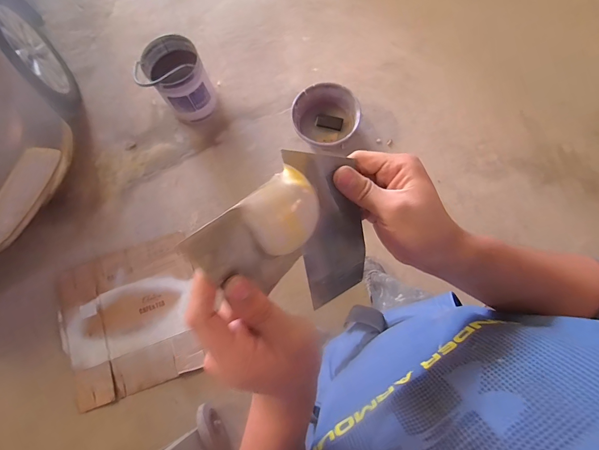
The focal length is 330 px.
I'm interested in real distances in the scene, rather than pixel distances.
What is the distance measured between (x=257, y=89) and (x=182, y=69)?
0.447 m

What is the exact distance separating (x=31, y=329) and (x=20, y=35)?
1.458 m

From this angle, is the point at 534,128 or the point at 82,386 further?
the point at 534,128

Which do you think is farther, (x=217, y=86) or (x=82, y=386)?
(x=217, y=86)

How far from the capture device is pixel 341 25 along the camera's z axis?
208.1cm

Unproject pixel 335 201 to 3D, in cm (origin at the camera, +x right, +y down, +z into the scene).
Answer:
(3.2, -2.1, 30.0)

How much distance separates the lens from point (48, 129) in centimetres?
156.3

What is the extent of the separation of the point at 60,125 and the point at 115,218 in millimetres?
526

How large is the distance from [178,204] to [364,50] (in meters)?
1.483

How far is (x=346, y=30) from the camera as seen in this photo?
2076 mm

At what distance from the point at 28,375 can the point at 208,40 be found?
2037mm

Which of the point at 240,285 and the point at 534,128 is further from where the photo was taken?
the point at 534,128

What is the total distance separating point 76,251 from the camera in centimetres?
185.2

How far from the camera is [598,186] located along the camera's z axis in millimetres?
1593

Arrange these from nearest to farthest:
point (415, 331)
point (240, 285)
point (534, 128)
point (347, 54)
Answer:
point (240, 285)
point (415, 331)
point (534, 128)
point (347, 54)

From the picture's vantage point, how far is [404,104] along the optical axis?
6.644 feet

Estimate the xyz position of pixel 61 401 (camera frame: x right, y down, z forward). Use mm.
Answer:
(-1131, 841, 1604)

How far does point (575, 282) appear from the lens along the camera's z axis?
0.353 metres

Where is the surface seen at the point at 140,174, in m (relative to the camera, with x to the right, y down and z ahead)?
(-0.901, -0.286, 1.895)

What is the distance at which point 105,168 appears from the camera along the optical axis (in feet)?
6.325

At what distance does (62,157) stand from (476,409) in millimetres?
1932

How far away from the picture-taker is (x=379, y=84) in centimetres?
203.2

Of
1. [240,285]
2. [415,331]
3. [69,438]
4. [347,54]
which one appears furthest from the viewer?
[347,54]
